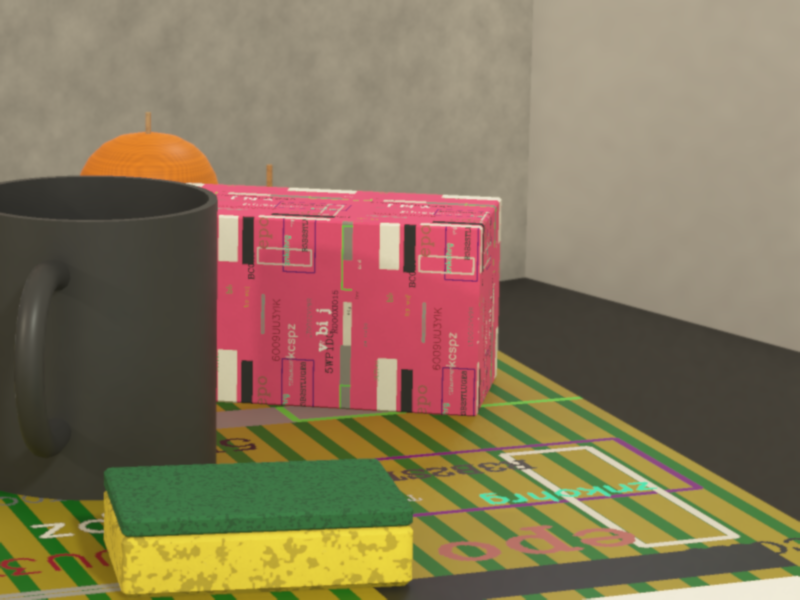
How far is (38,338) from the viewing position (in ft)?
3.062

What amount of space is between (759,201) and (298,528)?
154.88 inches

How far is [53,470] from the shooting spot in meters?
0.978

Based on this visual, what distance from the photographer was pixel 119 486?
0.906 meters

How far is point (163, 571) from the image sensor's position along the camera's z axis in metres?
0.877

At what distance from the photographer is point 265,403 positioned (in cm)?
110.9

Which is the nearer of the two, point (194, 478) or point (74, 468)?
point (194, 478)

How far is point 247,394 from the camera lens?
3.640 ft

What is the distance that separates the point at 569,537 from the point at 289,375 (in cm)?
19.1

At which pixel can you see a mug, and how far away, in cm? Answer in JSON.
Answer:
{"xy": [105, 330], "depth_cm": 96.8}

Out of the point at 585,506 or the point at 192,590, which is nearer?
the point at 192,590

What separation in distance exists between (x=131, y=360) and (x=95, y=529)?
0.061 metres

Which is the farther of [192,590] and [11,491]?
[11,491]

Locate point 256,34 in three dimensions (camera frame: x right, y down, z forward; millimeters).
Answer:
(-239, -443, 4786)

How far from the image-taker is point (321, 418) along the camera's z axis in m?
1.091

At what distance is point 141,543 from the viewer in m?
0.874

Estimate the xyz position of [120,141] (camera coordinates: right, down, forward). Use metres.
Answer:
(-0.131, -0.074, 1.341)

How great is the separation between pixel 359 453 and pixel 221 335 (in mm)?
92
